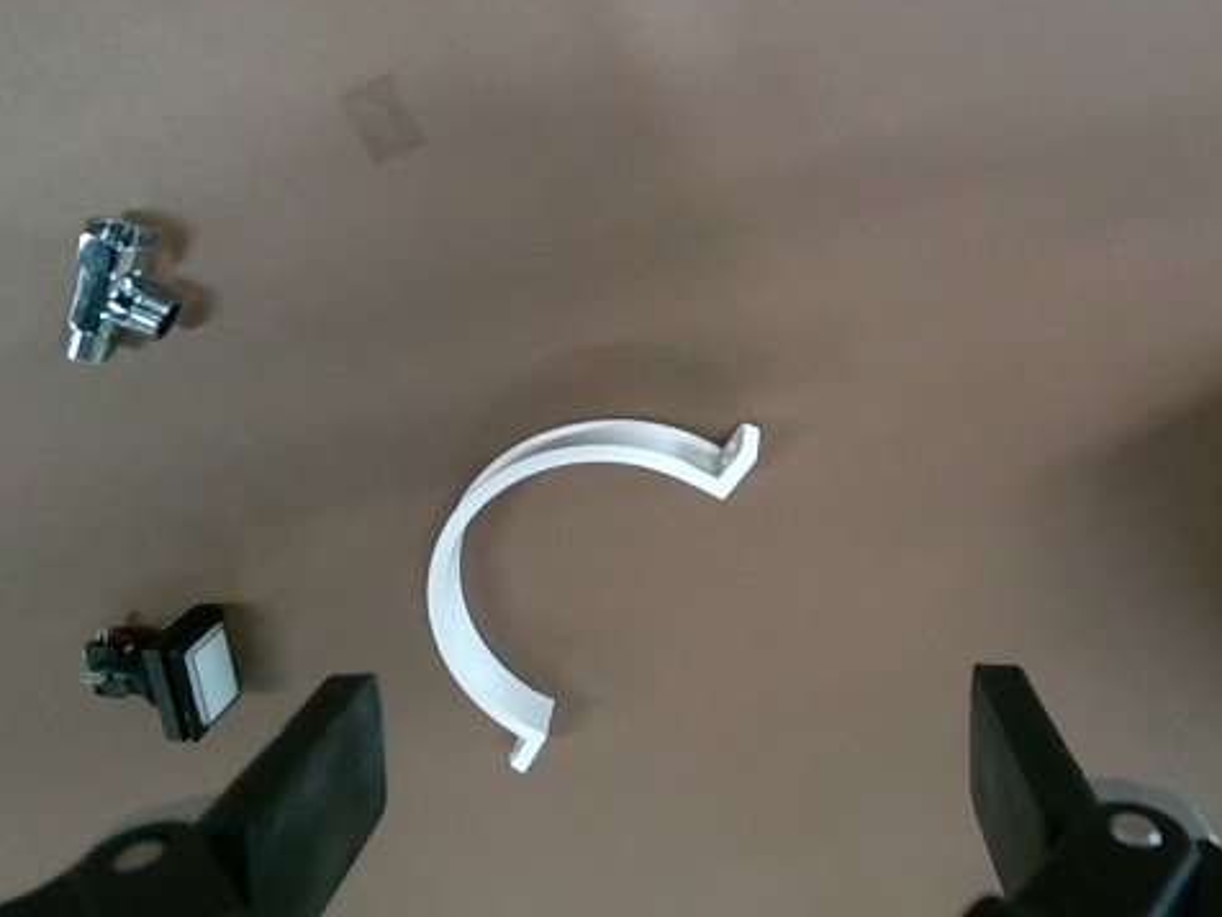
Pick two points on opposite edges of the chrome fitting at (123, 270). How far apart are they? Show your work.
Real size ≈ 4.7 cm
Endpoints: (123, 219), (123, 335)
Size in pixels = 335 − 219 = 116 px
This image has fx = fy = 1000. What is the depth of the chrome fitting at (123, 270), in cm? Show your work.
Depth = focal length × real size ÷ size in pixels = 1000 × 4.7 ÷ 116 = 40.5 cm
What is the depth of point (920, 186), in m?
0.392
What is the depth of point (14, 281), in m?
0.403
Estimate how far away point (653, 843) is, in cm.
50.2
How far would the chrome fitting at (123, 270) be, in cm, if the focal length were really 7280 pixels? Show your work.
Depth = focal length × real size ÷ size in pixels = 7280 × 4.7 ÷ 116 = 295.0 cm
